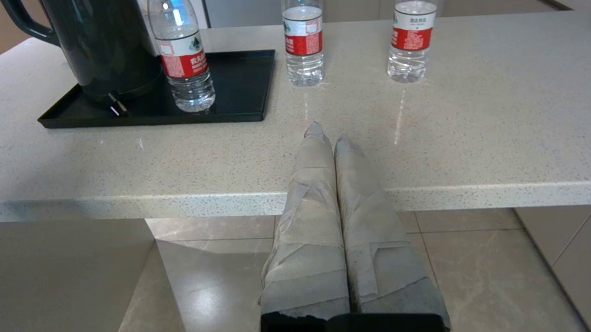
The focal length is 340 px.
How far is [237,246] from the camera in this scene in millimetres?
1377

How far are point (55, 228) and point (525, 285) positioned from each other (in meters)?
1.483

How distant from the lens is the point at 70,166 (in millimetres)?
465

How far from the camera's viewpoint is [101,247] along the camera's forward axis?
108.6 centimetres

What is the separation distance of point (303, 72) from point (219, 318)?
36.80 inches

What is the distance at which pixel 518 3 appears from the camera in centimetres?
120.4

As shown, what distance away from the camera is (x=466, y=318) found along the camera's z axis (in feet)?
3.580

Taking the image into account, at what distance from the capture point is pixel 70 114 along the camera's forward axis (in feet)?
1.849

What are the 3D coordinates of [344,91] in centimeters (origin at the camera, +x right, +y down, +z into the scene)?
(8.3, -12.6, 57.9)

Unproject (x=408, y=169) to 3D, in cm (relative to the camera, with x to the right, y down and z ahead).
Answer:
(14.0, 0.4, 41.9)

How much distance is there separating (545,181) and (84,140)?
62.3 cm

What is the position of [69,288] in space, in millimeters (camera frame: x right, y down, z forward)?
(-620, 337, 936)

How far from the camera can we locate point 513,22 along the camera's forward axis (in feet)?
2.550

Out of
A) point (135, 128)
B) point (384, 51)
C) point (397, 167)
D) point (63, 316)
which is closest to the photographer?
point (397, 167)

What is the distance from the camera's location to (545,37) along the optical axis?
70.0cm

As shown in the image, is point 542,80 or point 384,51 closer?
point 542,80

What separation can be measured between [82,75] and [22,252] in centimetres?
50.9

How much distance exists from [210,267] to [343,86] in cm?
98.2

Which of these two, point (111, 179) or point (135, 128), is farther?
point (135, 128)

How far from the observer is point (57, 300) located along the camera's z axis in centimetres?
89.1

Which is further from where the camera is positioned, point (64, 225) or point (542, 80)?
point (64, 225)

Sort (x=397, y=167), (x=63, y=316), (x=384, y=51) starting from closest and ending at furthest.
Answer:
1. (x=397, y=167)
2. (x=384, y=51)
3. (x=63, y=316)

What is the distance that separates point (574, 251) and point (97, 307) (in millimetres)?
1489
